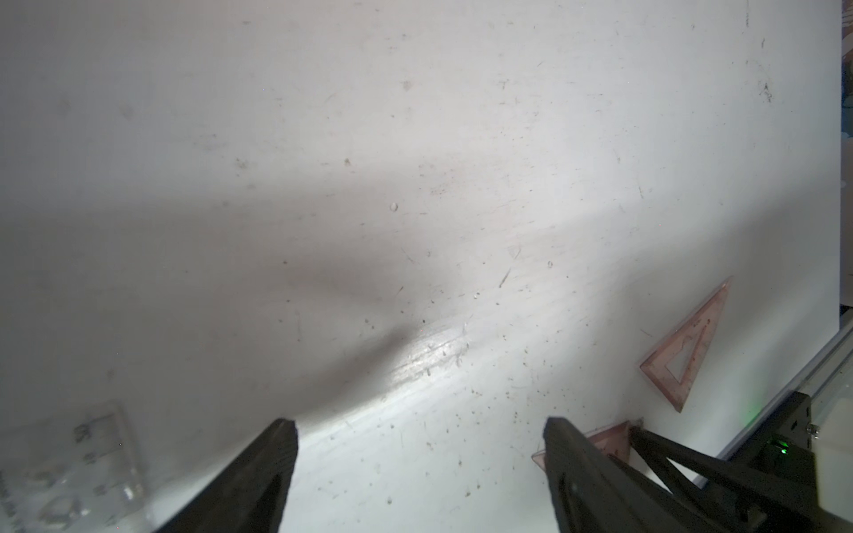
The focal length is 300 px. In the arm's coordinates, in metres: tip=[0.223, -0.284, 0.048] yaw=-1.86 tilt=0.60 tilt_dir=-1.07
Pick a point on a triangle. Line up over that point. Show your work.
Triangle: at (697, 328)
Spot straight below the gripper: (385, 383)
Offset right in the image: about 0.253 m
Offset up in the image: about -0.007 m (measured in the arm's xy plane; from this camera angle, the point appears above the landing spot)
Image right, in the arm's axes = (cos(yaw), sin(yaw)) = (cos(-1.86), sin(-1.86)) = (-0.285, -0.958)
Image up, in the arm's axes = (-sin(yaw), cos(yaw)) = (0.958, -0.285)
Move = offset right * image right + offset up * image up = 0.253 * (-0.285, -0.958) + (-0.007) * (0.958, -0.285) = (-0.079, -0.240) m
Goal = tip + move = (0.223, -0.284) + (-0.079, -0.240) = (0.144, -0.524) m
Distance to move = sqrt((-0.079)^2 + (-0.240)^2) = 0.253 m
Lined up before the move (within 0.02 m)? 0.253 >= 0.02, so no
